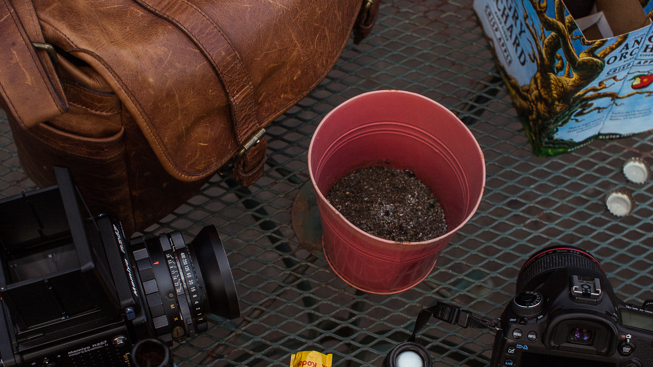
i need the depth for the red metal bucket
About 88.1cm.
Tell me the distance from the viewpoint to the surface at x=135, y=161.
About 79.3cm.
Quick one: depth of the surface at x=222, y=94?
About 77.9cm.
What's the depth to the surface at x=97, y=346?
About 75.0cm.
